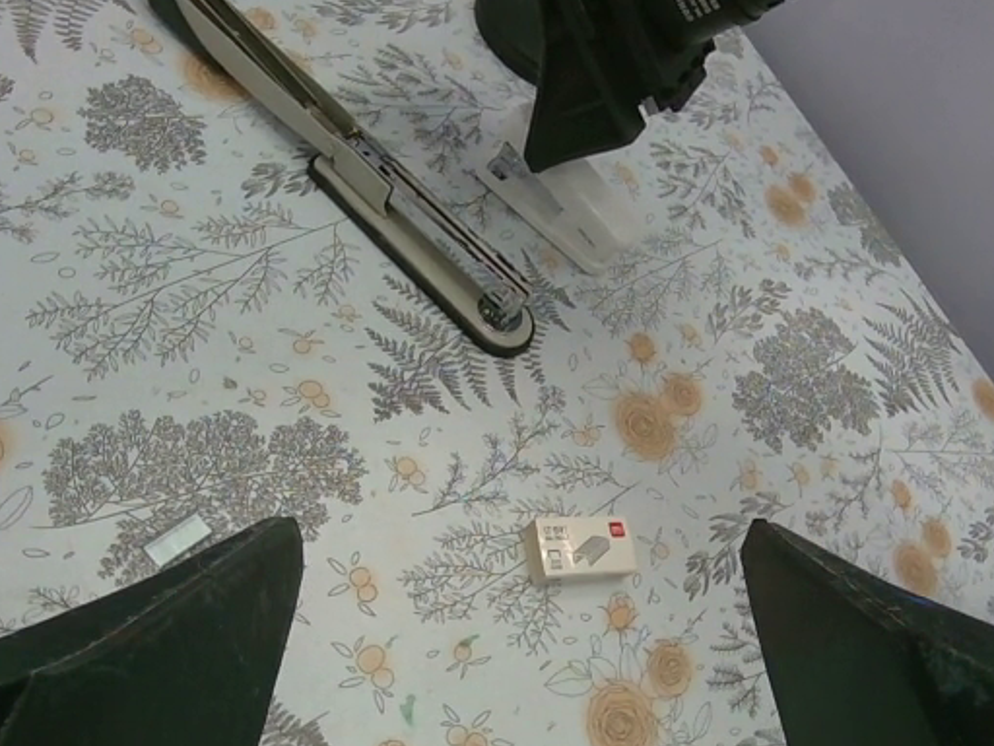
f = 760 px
Q1. Do we move right or left to line up with the small white box @ (x=565, y=546)?
A1. Right

Q2. Give the along-axis distance from the fingertip plane to the small white box @ (x=565, y=546). Use centimeters.
A2. 12.4 centimetres

